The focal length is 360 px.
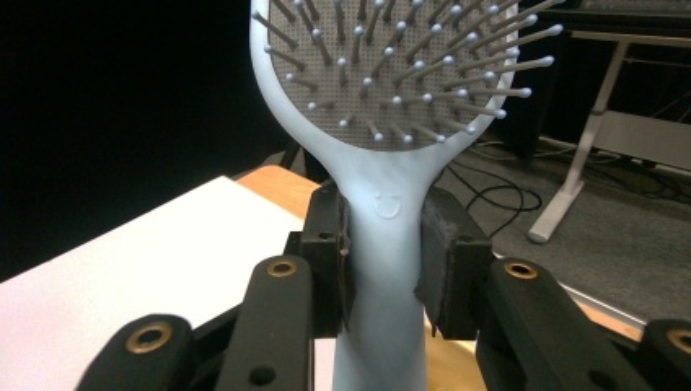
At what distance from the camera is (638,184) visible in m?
1.586

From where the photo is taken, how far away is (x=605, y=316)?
0.359 metres

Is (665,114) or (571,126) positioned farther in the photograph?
(571,126)

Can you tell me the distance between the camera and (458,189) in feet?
5.463

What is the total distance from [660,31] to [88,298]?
3.794 feet

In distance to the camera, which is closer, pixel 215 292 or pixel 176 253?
pixel 215 292

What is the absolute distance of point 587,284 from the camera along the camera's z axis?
1170 mm

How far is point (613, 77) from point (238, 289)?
145.2 centimetres

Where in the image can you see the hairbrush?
(383,212)

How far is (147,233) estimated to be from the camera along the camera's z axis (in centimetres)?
46.6

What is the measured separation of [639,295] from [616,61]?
2.570ft

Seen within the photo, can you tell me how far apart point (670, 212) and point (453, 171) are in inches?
34.55

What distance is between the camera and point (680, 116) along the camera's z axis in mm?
1313

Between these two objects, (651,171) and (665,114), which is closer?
(665,114)

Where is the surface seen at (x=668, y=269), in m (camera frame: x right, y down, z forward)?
(1.106, 0.255, 1.201)

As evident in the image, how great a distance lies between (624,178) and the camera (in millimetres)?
1631

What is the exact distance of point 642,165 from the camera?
1686 mm

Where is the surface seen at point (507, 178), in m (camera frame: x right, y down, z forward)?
(0.788, -0.081, 1.711)
